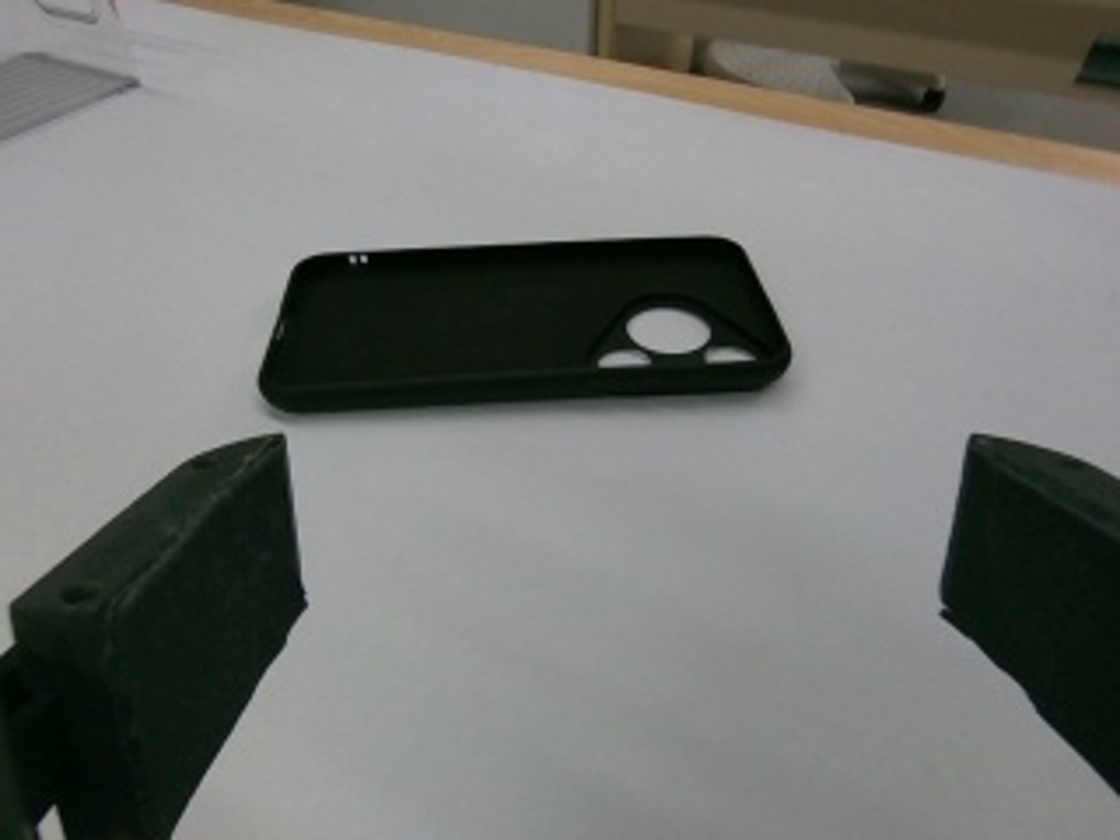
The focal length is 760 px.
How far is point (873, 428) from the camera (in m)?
0.23
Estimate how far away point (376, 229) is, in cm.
31.3
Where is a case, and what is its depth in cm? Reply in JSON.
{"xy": [512, 323], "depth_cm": 26.4}
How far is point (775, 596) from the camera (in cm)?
18.8
